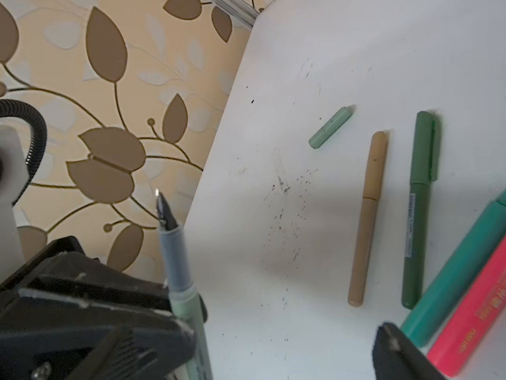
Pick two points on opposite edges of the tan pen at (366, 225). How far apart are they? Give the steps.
Real span ≈ 13.7 cm
Edge pixels: (355, 306), (380, 131)
Span in pixels = sqrt((380 - 355)^2 + (306 - 131)^2) = 177 px
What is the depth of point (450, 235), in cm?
21.0
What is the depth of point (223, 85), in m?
0.818
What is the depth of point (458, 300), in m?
0.192
